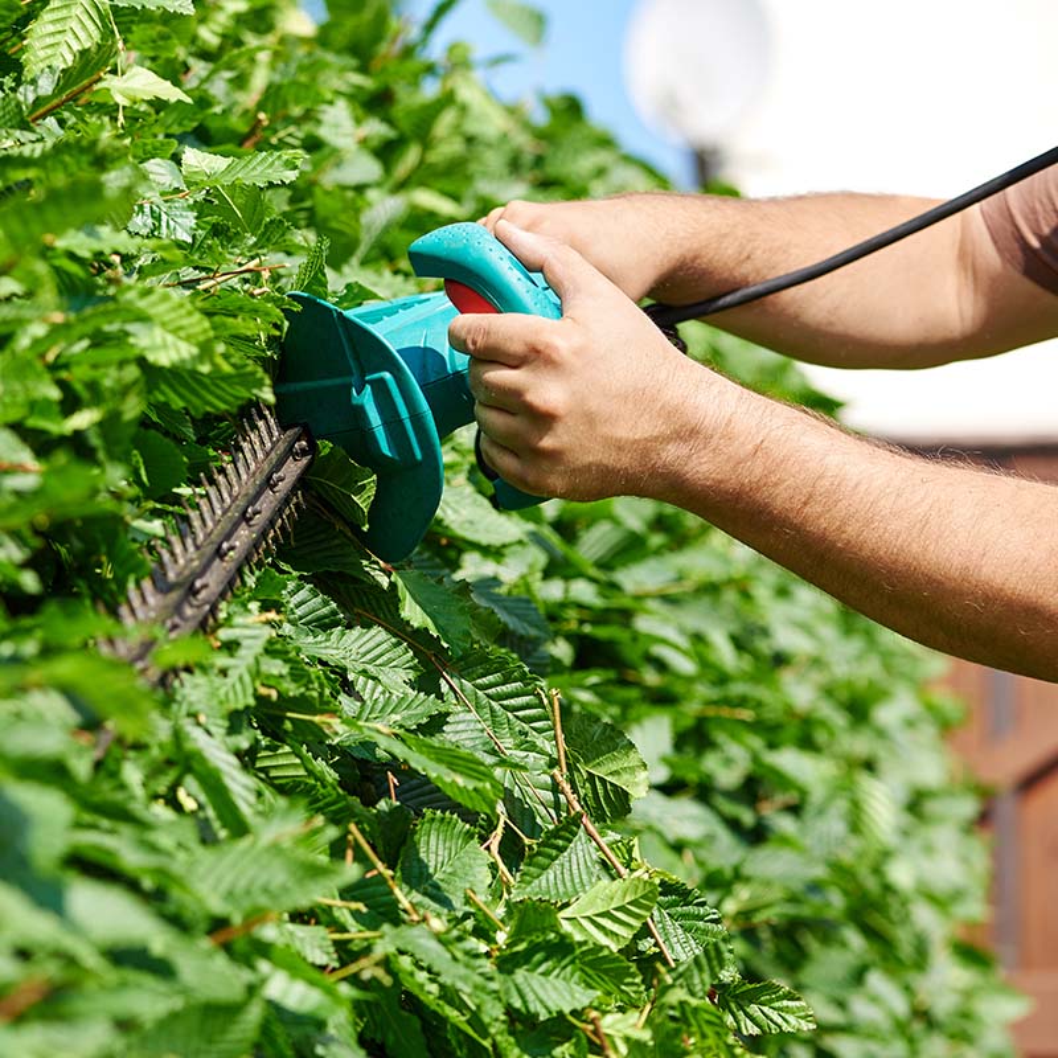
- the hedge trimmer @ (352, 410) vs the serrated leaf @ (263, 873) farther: The hedge trimmer
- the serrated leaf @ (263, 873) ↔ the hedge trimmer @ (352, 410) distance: 27 cm
